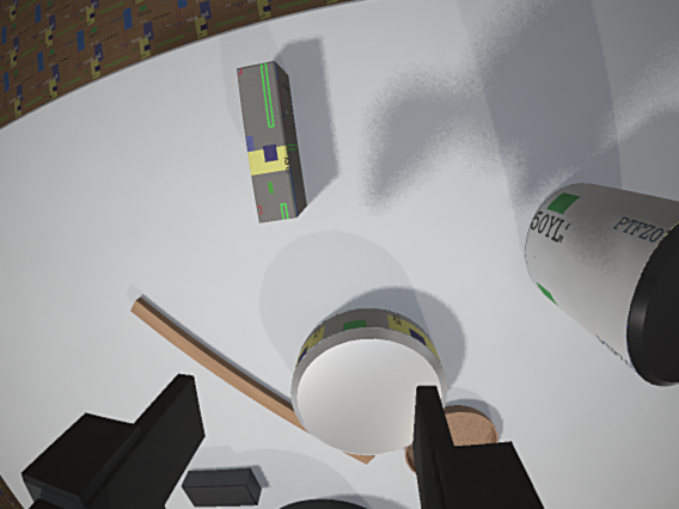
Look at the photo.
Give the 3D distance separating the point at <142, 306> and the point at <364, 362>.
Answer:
approximately 13.8 centimetres
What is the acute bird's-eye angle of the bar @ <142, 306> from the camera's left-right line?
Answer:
approximately 36°
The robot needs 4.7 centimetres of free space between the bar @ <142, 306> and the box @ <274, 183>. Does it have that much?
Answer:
yes
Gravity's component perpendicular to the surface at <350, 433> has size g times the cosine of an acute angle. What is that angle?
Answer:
approximately 0°
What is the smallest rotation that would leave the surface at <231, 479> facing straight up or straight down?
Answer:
approximately 88°
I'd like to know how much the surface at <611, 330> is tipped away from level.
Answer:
approximately 90°
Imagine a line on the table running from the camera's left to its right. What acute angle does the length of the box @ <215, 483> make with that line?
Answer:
approximately 14°
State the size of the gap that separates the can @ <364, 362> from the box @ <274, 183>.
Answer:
approximately 6.2 centimetres
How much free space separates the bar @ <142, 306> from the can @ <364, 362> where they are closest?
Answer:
approximately 0.8 centimetres
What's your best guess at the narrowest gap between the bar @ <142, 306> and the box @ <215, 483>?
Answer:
approximately 6.1 centimetres
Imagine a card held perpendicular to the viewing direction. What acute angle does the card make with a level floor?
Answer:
approximately 15°
